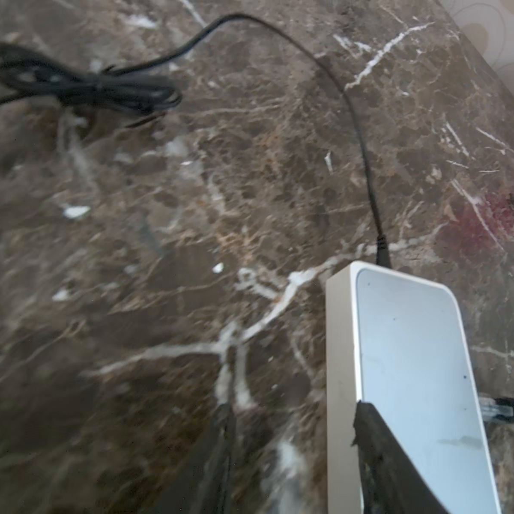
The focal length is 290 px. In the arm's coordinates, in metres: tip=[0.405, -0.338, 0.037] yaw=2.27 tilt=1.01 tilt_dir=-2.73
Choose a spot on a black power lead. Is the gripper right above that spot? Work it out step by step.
Black power lead: at (29, 72)
Where the gripper would land: (267, 422)
Gap right in the picture ≈ -0.109 m
Gap up in the picture ≈ 0.113 m
Picture right, in the arm's axes = (cos(yaw), sin(yaw)) = (cos(2.27), sin(2.27)) = (-0.644, 0.765)
Picture up, in the arm's axes = (-sin(yaw), cos(yaw)) = (-0.765, -0.644)
Move = gap right × picture right + gap up × picture up = -0.109 × (-0.644, 0.765) + 0.113 × (-0.765, -0.644) = (-0.016, -0.156) m
Goal = tip + move = (0.405, -0.338) + (-0.016, -0.156) = (0.389, -0.494) m
Distance to move = √((-0.016)² + (-0.156)²) = 0.157 m
Lined up (within 0.02 m)? 0.157 ≥ 0.02, so no
